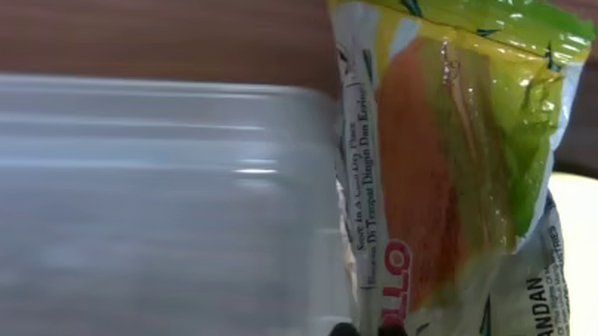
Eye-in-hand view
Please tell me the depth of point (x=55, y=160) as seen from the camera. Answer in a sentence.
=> I'd say 26.7 centimetres.
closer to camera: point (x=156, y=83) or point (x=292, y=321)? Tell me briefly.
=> Going with point (x=292, y=321).
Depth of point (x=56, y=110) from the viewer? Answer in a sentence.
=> Point (x=56, y=110) sits about 27.1 centimetres away.
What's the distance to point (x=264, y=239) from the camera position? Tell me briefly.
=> 25.1 centimetres, roughly.
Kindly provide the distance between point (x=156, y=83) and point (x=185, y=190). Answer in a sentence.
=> They're about 6.3 centimetres apart.
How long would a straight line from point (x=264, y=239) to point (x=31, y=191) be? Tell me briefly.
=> Estimated: 12.1 centimetres.
